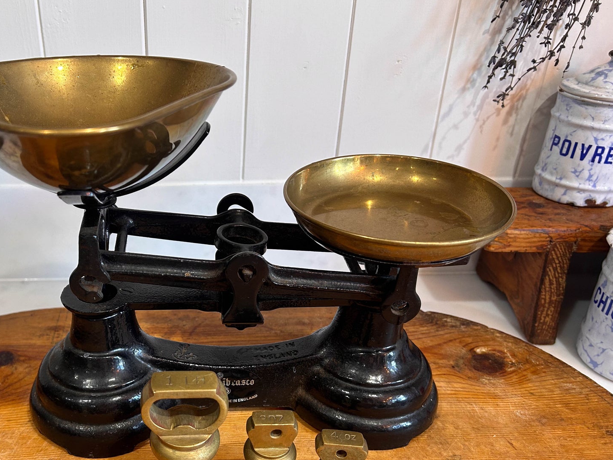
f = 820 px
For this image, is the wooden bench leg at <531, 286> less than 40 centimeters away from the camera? no
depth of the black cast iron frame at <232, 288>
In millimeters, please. about 466 millimeters
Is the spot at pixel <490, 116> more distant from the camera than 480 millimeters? yes
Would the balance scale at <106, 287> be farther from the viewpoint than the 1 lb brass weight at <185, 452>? yes
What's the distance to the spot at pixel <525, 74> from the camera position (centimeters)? about 67 centimeters
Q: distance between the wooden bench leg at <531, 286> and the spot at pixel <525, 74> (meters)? about 0.17 meters
